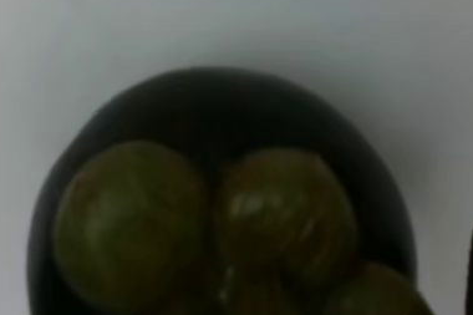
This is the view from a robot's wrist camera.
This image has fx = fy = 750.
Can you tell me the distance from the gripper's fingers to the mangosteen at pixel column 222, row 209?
2.0 cm
